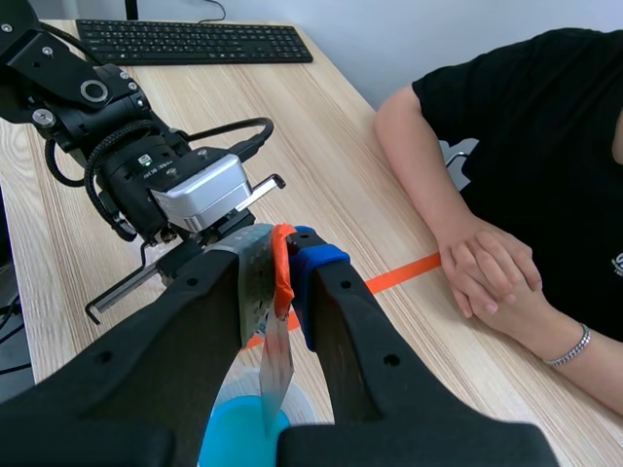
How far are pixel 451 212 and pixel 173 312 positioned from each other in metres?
0.513

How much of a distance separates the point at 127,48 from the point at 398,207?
1.729 ft

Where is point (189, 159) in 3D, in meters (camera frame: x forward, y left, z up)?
(0.223, 0.075, 0.042)

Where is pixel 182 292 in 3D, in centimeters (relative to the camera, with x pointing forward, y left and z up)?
(8.4, 3.0, -1.3)

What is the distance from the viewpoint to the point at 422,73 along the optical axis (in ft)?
2.804

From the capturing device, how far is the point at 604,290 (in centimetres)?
54.5

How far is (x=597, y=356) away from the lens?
1.461 ft

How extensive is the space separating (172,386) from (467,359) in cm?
45.2

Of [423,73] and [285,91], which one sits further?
[423,73]

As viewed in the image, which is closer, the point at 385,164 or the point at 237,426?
the point at 237,426

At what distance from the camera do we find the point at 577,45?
503 millimetres

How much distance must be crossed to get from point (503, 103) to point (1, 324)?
81.7 cm

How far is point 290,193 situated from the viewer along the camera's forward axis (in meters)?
0.549

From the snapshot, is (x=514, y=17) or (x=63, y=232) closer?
(x=63, y=232)

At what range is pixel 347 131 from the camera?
2.214 feet

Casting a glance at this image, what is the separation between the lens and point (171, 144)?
27.7cm

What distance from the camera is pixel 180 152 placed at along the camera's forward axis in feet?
0.916

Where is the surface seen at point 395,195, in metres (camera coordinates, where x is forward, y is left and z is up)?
(0.606, -0.124, 0.057)

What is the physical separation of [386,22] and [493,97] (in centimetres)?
36.4

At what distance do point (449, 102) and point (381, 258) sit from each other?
279 mm

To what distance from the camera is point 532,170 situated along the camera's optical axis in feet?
1.816

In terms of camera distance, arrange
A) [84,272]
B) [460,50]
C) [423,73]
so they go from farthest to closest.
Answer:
1. [423,73]
2. [460,50]
3. [84,272]

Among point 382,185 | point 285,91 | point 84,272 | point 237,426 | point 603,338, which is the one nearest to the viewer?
point 237,426
